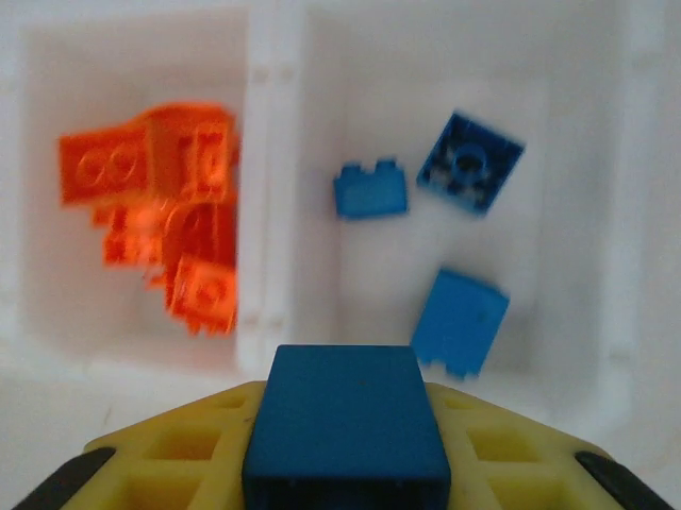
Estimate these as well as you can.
Q: A shout from the camera bounces off each object. Which of the blue brick located at (464, 310) or the blue lego located at (346, 435) sends its echo back slower? Answer in JSON.
A: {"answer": "the blue brick"}
Q: If a ripple spread out evenly in all directions from the camera, which object would it pass first, the blue brick located at (464, 310) or the blue lego located at (346, 435)? Answer in JSON.
A: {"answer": "the blue lego"}
Q: Counting the blue brick located at (464, 310) and the blue lego located at (346, 435), how many lie further left in the image than the blue lego located at (346, 435): none or one? Answer in JSON.
A: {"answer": "none"}
Q: Were the blue brick located at (464, 310) exchanged with an item placed at the very middle of the picture, in which direction, right or left, would the item be carried? Answer in JSON.
A: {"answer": "right"}
